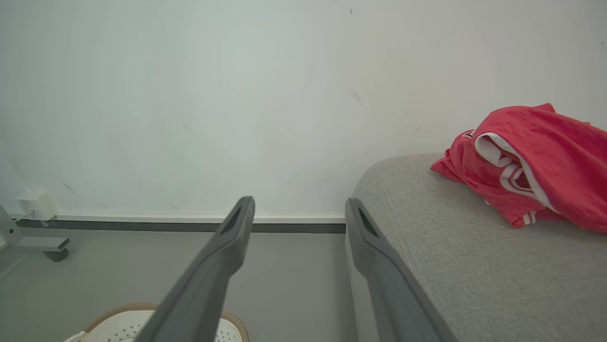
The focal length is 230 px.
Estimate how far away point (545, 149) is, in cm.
23.1
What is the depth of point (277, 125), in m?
0.58
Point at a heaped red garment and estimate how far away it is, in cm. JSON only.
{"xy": [529, 159], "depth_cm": 22.4}
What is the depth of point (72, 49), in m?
0.51
